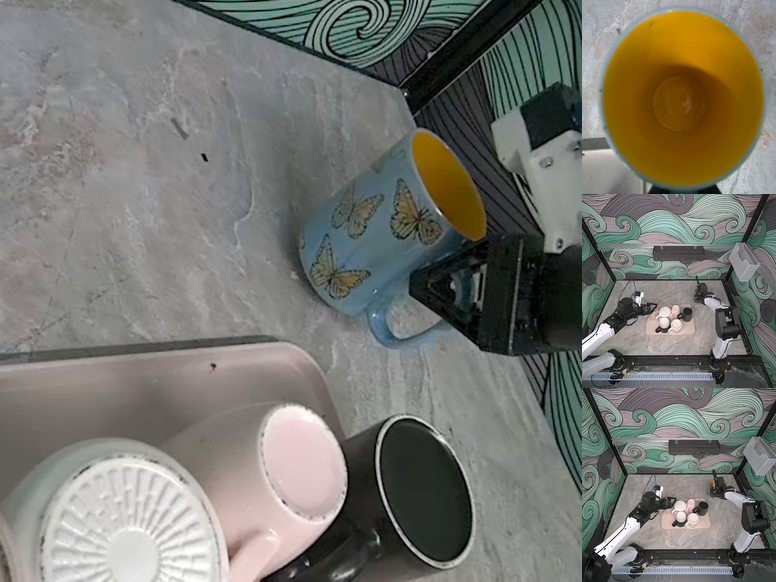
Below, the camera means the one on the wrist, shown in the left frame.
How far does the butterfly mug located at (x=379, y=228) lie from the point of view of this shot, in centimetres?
46.0 cm.
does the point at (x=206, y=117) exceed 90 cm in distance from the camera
No.
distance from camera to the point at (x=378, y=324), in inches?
21.0 in.
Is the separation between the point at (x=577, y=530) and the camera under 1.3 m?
Yes.
